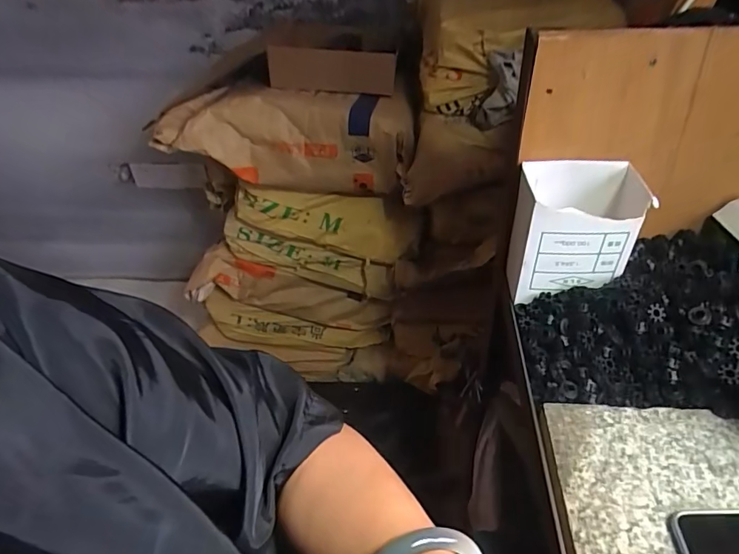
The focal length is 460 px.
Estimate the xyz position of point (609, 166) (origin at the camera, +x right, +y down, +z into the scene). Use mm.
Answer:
(263, -121, 489)

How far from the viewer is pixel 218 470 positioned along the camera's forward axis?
25.2 centimetres

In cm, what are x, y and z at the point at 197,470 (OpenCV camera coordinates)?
(-8.7, 9.8, 24.1)

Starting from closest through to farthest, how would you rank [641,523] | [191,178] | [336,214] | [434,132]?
1. [641,523]
2. [434,132]
3. [336,214]
4. [191,178]

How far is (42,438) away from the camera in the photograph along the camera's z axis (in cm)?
17.3

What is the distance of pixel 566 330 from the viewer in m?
0.477

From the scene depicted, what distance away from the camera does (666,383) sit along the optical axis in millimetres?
417

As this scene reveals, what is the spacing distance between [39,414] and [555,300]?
474mm

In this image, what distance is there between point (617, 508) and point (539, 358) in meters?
0.156

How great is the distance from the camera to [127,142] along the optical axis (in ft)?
5.483

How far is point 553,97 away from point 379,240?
679mm

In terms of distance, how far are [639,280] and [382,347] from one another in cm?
98.4

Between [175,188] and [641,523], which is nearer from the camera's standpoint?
[641,523]

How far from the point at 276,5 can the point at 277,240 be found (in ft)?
2.218

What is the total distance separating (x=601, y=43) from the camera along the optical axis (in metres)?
0.410

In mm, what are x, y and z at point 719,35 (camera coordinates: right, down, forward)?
(318, -220, 402)

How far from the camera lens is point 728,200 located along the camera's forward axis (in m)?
0.511

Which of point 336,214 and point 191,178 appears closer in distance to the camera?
point 336,214

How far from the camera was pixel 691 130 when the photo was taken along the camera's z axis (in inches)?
18.16

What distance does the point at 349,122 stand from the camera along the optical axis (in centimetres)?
96.0

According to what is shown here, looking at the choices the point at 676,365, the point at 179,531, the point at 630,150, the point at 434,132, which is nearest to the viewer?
the point at 179,531

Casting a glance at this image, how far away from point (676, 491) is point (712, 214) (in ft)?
1.105
